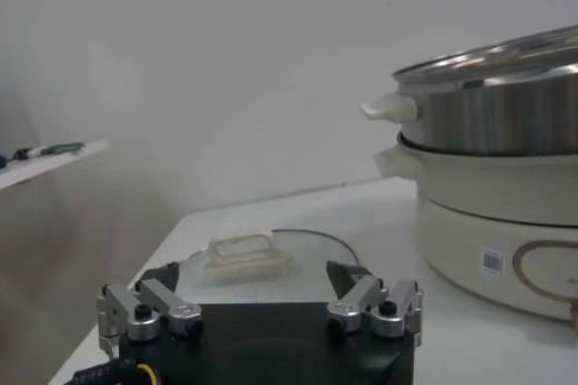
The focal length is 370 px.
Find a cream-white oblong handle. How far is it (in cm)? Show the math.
Position in the image: (394, 109)
Endpoints: (360, 108), (416, 108)
Size in pixels = 416 - 360 = 56 px
True size ~ 5.5 cm
Depth = focal length * true size / size in pixels = 370 * 5.5 / 56 = 36.3 cm
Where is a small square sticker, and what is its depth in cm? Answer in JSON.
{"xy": [492, 260], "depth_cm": 32.1}
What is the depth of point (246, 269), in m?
0.500
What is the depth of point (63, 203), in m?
0.900
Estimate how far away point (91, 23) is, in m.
0.767
